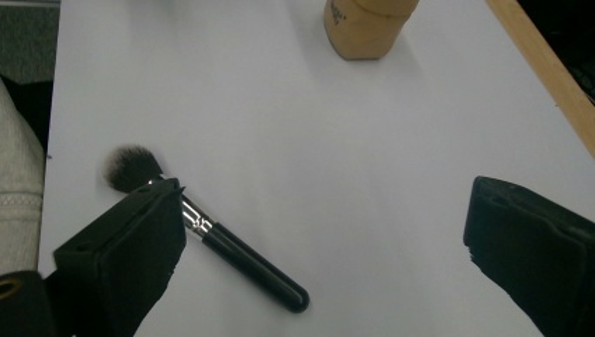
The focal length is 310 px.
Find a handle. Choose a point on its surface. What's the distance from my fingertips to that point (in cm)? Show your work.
Where the fingertips would meet: at (321, 186), depth ≈ 11.2 cm
Handle: at (219, 239), depth ≈ 19.4 cm
Forward = object depth - fingertip depth = 19.4 - 11.2 = 8.2 cm
Right of the fingertips ≈ -5.8 cm
Down from the fingertips ≈ 3.9 cm
Distance = √(forward² + right² + down²) = √(8.2² + (-5.8)² + 3.9²) = 10.8 cm
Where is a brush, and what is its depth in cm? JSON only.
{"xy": [132, 169], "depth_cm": 19.8}
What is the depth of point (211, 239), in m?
0.193
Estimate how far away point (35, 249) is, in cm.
18.9
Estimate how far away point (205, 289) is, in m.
0.195
